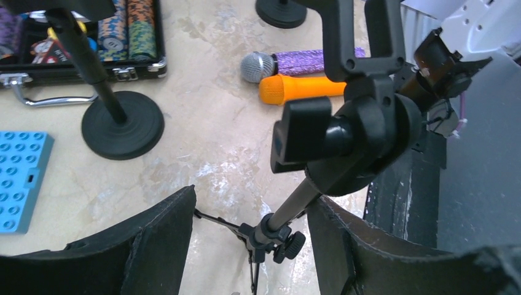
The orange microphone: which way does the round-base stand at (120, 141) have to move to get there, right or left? right
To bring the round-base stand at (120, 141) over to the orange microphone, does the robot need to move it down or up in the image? up
